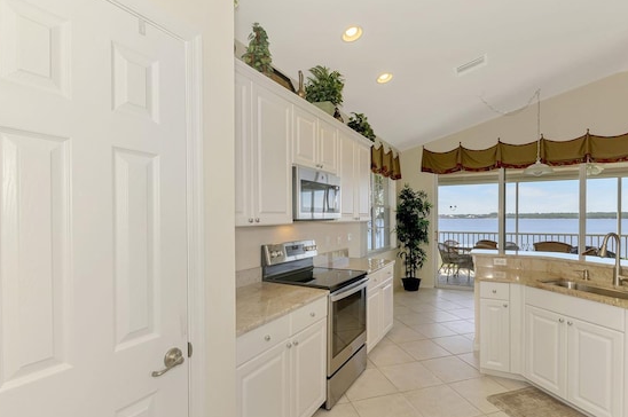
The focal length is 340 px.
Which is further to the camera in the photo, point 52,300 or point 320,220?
point 320,220

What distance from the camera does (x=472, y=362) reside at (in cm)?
315

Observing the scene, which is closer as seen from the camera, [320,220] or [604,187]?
[320,220]

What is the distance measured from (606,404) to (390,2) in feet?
10.1

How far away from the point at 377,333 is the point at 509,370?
4.01 feet

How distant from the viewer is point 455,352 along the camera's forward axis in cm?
341

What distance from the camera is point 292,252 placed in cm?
297

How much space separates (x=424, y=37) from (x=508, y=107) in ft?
10.8

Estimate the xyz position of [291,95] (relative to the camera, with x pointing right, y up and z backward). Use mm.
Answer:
(-157, 814, -2516)

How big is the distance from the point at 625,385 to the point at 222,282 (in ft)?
8.01

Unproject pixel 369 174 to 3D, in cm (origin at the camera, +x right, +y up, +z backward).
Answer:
(70, 42, -426)

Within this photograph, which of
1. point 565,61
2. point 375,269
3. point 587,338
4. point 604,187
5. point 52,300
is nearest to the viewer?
point 52,300

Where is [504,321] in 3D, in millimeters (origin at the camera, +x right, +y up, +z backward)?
(1608, -950, -2772)

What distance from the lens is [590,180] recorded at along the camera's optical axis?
17.3 feet

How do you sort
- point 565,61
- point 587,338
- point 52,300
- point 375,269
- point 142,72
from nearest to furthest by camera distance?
point 52,300 < point 142,72 < point 587,338 < point 375,269 < point 565,61

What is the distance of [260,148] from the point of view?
2247 millimetres

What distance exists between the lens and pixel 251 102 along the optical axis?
2.15 metres

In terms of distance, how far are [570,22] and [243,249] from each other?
12.3ft

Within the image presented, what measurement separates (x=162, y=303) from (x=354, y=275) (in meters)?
1.82

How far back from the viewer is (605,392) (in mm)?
2049

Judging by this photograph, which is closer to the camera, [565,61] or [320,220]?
[320,220]

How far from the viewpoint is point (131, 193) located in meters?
1.11

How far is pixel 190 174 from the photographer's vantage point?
1.30m
